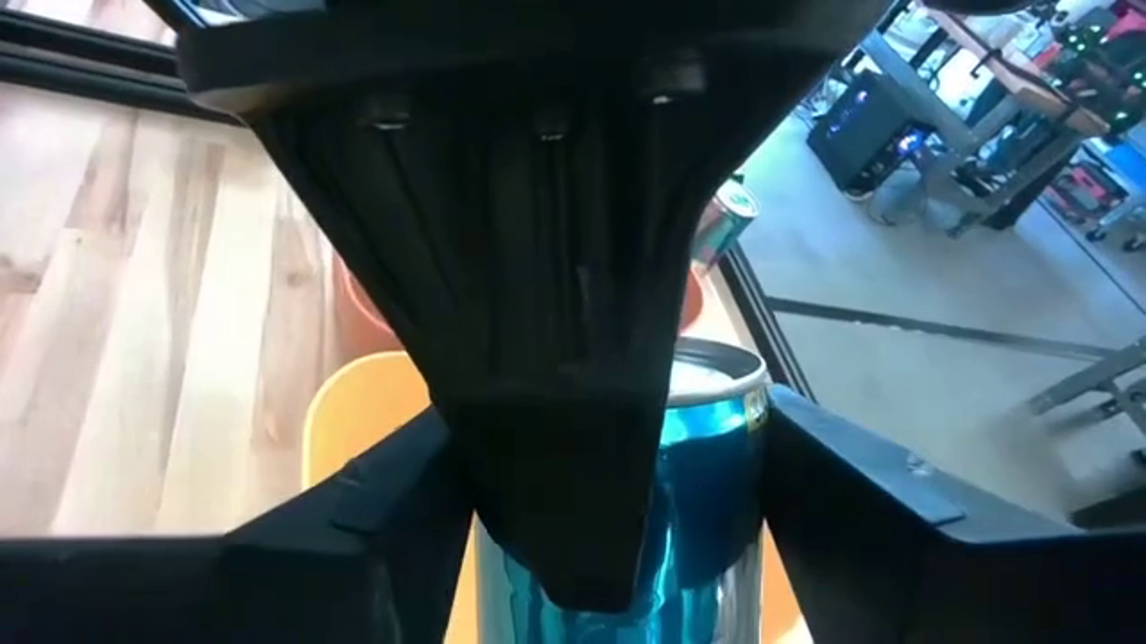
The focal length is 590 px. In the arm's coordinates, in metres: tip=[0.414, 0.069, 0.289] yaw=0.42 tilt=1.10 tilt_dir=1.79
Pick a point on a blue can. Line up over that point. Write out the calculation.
Blue can: pixel (693, 607)
Going straight down, the gripper lands at: (624, 416)
Offset right in the picture ≈ 0.007 m
Offset up in the picture ≈ -0.034 m
Picture right, in the arm's axes = (cos(yaw), sin(yaw)) = (cos(0.42), sin(0.42)) = (0.913, 0.408)
Picture up, in the arm's axes = (-sin(yaw), cos(yaw)) = (-0.408, 0.913)
Move = offset right × picture right + offset up × picture up = 0.007 × (0.913, 0.408) + (-0.034) × (-0.408, 0.913) = (0.020, -0.028) m
Goal = tip + move = (0.414, 0.069) + (0.020, -0.028) = (0.434, 0.041) m
Length of the move = √(0.020² + (-0.028)²) = 0.034 m
Lined up before moving (within 0.02 m)? 0.034 ≥ 0.02, so no
